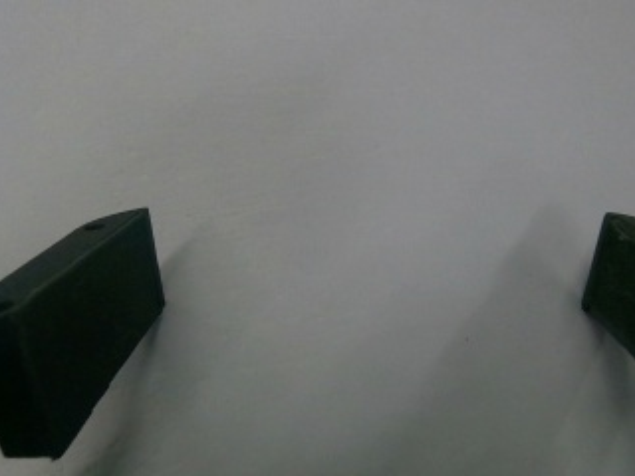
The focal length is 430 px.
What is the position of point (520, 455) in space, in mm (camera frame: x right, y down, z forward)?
(42, 44, 85)

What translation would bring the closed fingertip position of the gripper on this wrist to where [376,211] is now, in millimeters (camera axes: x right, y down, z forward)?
(3, -2, 0)

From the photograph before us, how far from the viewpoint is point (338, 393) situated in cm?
9.1

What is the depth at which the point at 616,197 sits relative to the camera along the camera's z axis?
0.107m

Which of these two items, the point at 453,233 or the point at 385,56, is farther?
the point at 385,56

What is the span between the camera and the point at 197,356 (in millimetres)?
95

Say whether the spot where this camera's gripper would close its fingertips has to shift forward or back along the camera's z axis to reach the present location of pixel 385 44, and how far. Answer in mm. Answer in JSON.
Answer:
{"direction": "forward", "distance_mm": 21}

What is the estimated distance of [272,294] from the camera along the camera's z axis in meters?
0.100

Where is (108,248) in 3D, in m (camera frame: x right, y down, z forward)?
(-0.034, 0.002, 0.073)

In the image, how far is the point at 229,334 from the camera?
9.7 cm

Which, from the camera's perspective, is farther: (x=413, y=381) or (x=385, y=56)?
(x=385, y=56)

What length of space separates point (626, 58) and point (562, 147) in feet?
0.138

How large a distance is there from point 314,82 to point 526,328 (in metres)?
0.086

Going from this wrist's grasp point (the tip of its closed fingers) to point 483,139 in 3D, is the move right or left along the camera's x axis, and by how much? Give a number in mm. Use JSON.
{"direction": "right", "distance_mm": 33}

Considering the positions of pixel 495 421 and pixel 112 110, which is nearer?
pixel 495 421

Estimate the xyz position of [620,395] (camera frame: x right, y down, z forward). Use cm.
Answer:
(6.6, 3.4, 8.8)

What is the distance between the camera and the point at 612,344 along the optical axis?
93 millimetres

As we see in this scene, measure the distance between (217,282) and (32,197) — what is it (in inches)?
2.09

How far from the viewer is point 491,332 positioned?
0.095 metres

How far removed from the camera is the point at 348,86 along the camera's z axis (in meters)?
0.122

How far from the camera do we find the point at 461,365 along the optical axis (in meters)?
0.092

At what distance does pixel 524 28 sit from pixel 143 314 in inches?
5.27

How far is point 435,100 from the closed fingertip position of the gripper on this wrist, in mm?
43

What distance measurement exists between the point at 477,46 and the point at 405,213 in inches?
2.41

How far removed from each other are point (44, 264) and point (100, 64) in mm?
85
